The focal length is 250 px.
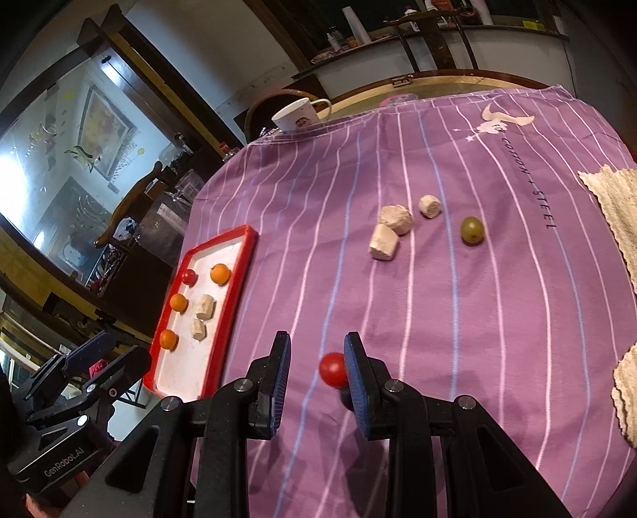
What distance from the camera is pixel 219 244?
450mm

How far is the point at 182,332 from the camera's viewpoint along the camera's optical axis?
0.382 m

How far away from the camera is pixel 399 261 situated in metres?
0.243

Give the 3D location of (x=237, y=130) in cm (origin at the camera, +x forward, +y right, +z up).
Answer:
(176.5, -66.2, 123.6)

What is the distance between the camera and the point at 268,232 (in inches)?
15.55

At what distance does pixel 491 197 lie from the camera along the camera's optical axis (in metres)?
0.214

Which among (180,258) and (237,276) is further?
(180,258)

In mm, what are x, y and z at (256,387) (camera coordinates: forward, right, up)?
(78, -20, -40)

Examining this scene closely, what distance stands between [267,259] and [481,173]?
320 millimetres

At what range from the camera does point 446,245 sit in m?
0.222

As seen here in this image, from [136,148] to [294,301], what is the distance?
162.5cm

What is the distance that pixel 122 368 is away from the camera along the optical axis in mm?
100

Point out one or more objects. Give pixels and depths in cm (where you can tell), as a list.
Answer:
- green grape (472, 230): 19.6 cm
- cream knitted mat (614, 199)
- red-rimmed white tray (238, 279): 34.0 cm
- red tomato (333, 369): 19.4 cm

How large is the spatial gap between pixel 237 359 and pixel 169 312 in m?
0.237

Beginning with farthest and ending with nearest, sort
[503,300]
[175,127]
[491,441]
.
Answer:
[175,127] → [503,300] → [491,441]

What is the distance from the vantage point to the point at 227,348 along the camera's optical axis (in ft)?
0.992

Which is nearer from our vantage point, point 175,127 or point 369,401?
point 369,401

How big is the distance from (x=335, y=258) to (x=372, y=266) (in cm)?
5.2
